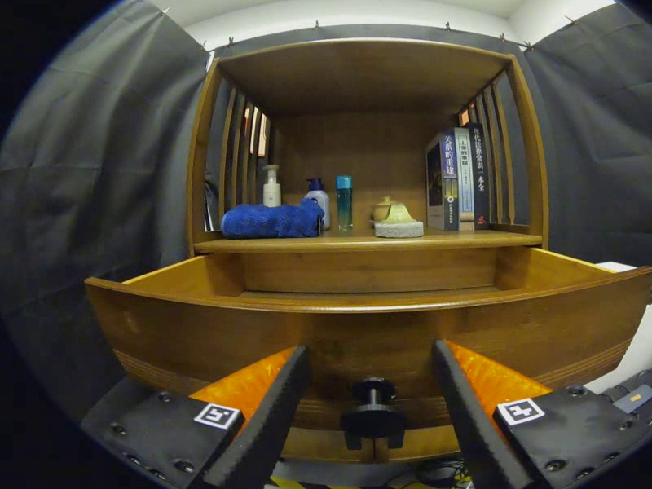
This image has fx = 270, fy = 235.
closer to camera: the drawer @ (365, 322) or pixel (408, 218)?
Answer: drawer @ (365, 322)
Answer this for the image: pixel (459, 184) closer to the camera than pixel (347, 371)? Write 1 for yes and 0 for no.
Answer: 0
Camera-to-pixel (229, 178) range? Report lengths in centimetres. Leave out the unit.
Answer: 52.4
How far is the drawer @ (365, 322) to pixel (408, 218)? Report lengths in centimetres. Leave out the unit.
Answer: 28.5
Would you say pixel (177, 375) is behind pixel (406, 279), depth-wise, from the camera's view? Write 1 for yes and 0 for no.
Answer: 0
How far away from the viewer does pixel (303, 211) sit? Report lengths in centimetres. Leave out the unit.
Answer: 46.0
What's the as-the-crow-flies distance from pixel (406, 279) to pixel (347, 371)? Report lengths in centimetres. Leave out the unit.
Answer: 34.2
